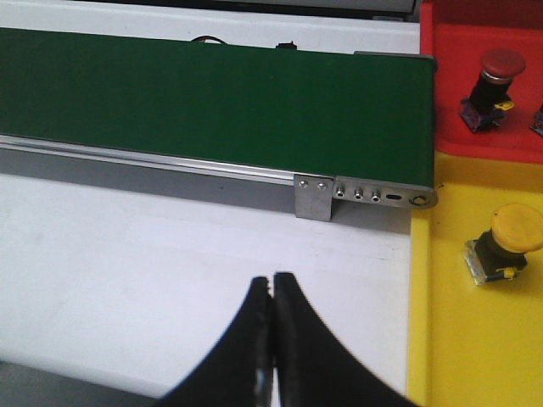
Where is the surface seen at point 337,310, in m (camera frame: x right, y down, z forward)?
(0.057, 0.097, 0.347)

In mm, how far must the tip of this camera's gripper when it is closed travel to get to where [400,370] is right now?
246

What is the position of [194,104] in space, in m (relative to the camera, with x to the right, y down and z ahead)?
(-0.070, -0.084, 0.393)

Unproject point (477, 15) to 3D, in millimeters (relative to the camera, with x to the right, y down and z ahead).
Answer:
(256, -219, 518)

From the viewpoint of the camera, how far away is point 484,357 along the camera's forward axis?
0.318 metres

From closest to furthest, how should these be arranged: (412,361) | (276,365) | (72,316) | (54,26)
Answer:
(276,365) < (412,361) < (72,316) < (54,26)

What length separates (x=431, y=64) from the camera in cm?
39.9

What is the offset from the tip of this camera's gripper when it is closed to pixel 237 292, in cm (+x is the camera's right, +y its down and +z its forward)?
(-3.0, 5.3, 24.6)

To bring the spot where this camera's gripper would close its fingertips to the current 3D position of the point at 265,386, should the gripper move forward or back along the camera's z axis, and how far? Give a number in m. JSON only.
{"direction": "back", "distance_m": 0.049}

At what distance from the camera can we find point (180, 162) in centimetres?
36.2

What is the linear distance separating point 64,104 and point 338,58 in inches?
10.59

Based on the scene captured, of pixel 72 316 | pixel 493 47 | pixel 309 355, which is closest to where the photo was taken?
pixel 309 355

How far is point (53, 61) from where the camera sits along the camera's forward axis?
0.442m

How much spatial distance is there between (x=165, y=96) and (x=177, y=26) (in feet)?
0.735

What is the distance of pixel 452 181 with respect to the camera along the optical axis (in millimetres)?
403

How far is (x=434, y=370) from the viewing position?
31.6cm

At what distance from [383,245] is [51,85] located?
359 mm

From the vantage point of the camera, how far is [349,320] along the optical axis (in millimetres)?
342

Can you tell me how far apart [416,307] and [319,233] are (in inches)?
4.16

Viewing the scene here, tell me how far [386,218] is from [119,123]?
10.35 inches

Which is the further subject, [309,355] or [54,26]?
[54,26]

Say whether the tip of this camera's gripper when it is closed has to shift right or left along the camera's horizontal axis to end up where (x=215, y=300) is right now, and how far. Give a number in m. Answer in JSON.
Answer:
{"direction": "left", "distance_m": 0.048}

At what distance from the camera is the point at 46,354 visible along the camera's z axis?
13.60 inches

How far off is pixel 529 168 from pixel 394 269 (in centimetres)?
15.2

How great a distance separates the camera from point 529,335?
325 millimetres

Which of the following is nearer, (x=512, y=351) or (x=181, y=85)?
(x=512, y=351)

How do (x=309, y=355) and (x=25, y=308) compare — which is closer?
(x=309, y=355)
